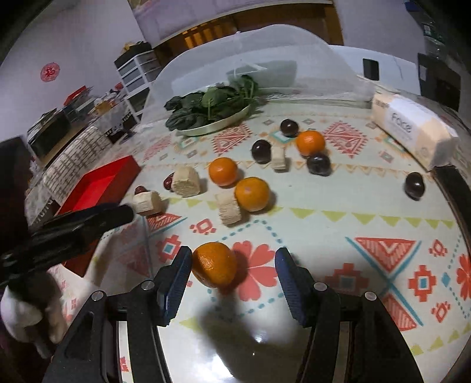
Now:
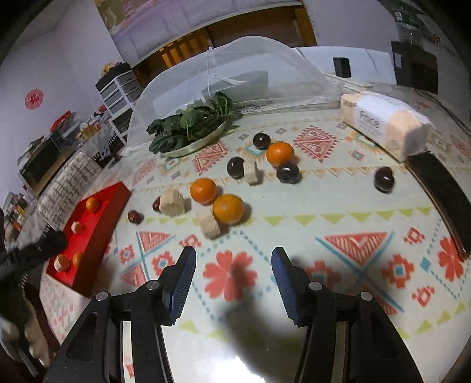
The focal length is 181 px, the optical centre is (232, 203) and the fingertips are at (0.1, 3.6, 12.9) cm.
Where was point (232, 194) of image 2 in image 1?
[257, 177]
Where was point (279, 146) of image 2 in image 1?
[310, 134]
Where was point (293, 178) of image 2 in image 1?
[324, 170]
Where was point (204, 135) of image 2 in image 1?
[227, 115]
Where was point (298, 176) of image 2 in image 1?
[329, 169]
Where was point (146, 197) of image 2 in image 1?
[157, 174]
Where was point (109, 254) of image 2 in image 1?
[110, 233]
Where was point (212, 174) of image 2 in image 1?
[233, 156]
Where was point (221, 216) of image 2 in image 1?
[244, 201]
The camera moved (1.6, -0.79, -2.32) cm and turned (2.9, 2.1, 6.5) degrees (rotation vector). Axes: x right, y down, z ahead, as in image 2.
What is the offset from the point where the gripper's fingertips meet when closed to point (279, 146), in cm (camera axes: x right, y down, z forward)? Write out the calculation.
Same point in image 1: (310, 134)
Lens distortion: too large to triangulate
Depth by eye ≈ 21.5 cm
Right of the camera ≈ 5.9 cm
Down from the camera ≈ -7.2 cm
From the fingertips = (right, down, depth) - fingertips = (5.9, -7.2, 21.5) - (0.1, 3.6, 12.9) = (5.8, -10.8, 8.6) cm
Between the fingers? no
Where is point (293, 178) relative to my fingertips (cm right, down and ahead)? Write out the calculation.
Same point in image 1: (324, 170)
Lens distortion: too large to triangulate
Depth by eye ≈ 20.1 cm
Right of the camera ≈ 7.0 cm
Down from the camera ≈ -2.9 cm
From the fingertips = (right, down, depth) - fingertips = (7.0, -2.9, 20.1) - (0.1, 3.6, 12.9) = (6.9, -6.5, 7.2) cm
Between the fingers? no
